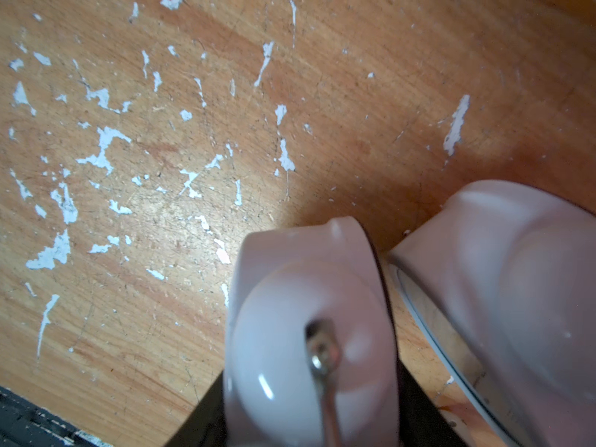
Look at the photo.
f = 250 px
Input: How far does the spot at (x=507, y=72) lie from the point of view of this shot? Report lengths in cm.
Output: 11.5 cm.
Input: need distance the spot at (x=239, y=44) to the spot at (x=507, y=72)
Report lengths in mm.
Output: 135 mm.
